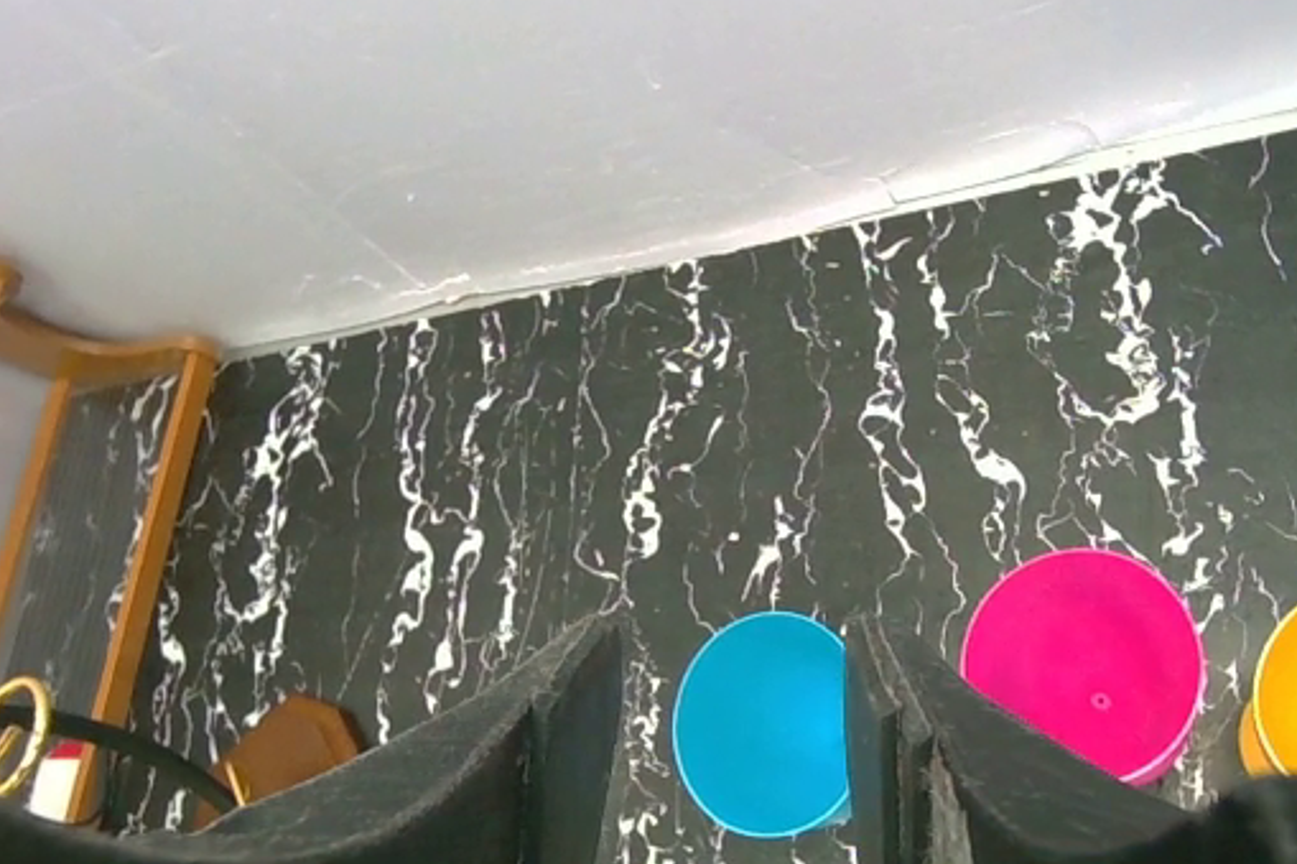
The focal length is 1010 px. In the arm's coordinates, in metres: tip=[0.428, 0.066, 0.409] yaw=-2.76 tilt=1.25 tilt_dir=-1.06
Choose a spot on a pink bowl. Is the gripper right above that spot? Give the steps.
Pink bowl: pixel (1081, 638)
Where the gripper would land: (1052, 799)
Error right in the picture ≈ 0.032 m
Error up in the picture ≈ 0.048 m
Picture right, in the arm's axes = (cos(yaw), sin(yaw)) = (cos(-2.76), sin(-2.76)) = (-0.928, -0.372)
Picture up, in the arm's axes = (-sin(yaw), cos(yaw)) = (0.372, -0.928)
Move = error right × picture right + error up × picture up = 0.032 × (-0.928, -0.372) + 0.048 × (0.372, -0.928) = (-0.012, -0.056) m
Goal = tip + move = (0.428, 0.066) + (-0.012, -0.056) = (0.416, 0.010) m
Distance to move = √((-0.012)² + (-0.056)²) = 0.057 m
Lined up (within 0.02 m)? 0.057 ≥ 0.02, so no
